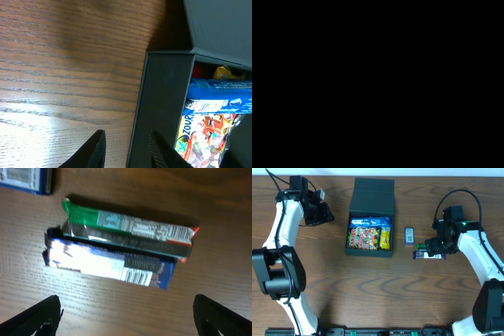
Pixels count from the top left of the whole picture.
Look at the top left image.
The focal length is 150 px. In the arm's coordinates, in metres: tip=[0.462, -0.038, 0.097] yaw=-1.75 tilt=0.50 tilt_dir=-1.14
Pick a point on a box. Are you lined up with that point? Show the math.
Box: at (163, 107)
Where the gripper would land: (91, 96)
Offset right in the image ≈ 0.069 m
Offset up in the image ≈ -0.006 m
Image right, in the arm's axes = (cos(yaw), sin(yaw)) = (cos(-1.75), sin(-1.75)) = (-0.178, -0.984)
Image up, in the arm's axes = (-sin(yaw), cos(yaw)) = (0.984, -0.178)
Move = offset right · image right + offset up · image up = 0.069 · (-0.178, -0.984) + (-0.006) · (0.984, -0.178) = (-0.018, -0.067) m
New position = tip + move = (0.462, -0.038) + (-0.018, -0.067) = (0.444, -0.105) m
Length of the move = √((-0.018)² + (-0.067)²) = 0.069 m
Lined up (within 0.02 m)? 0.069 ≥ 0.02, so no
